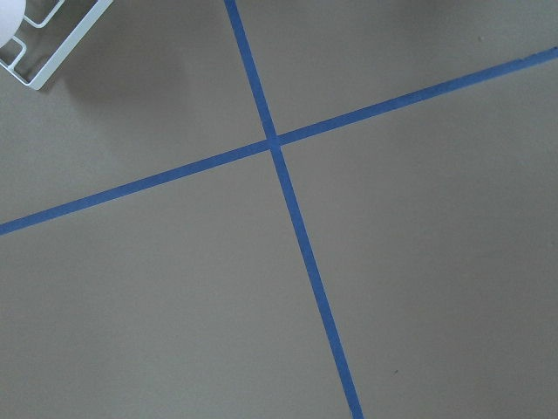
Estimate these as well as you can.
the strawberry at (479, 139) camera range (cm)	can't see any strawberry
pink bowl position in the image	pink bowl not visible
